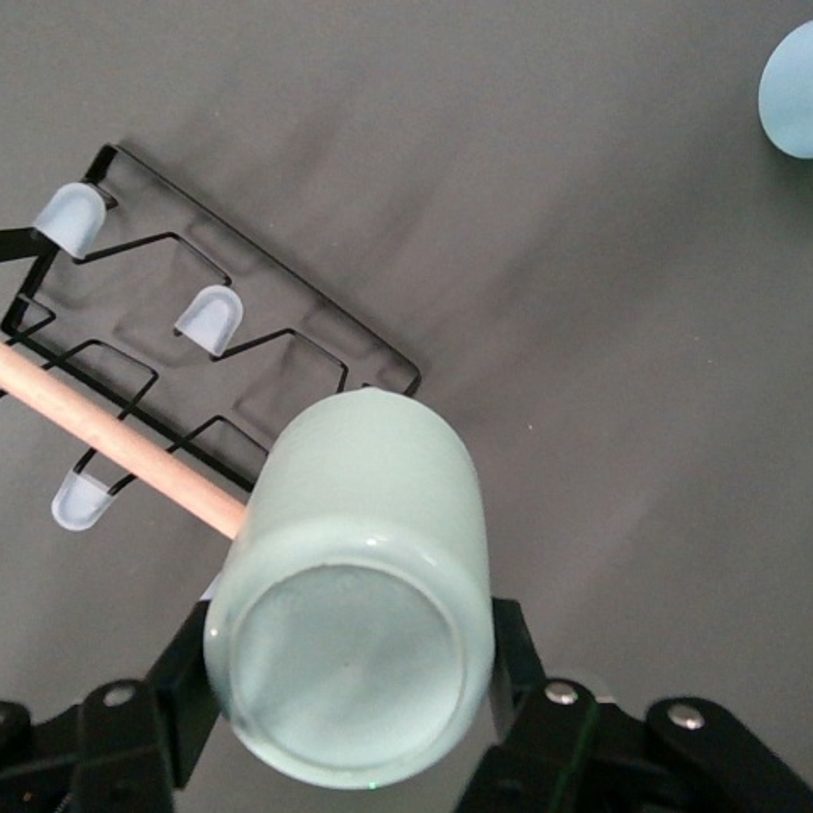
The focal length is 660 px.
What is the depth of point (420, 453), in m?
0.15
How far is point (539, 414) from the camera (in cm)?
43.2
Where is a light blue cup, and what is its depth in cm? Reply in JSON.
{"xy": [351, 619], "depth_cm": 12.2}
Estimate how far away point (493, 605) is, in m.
0.15
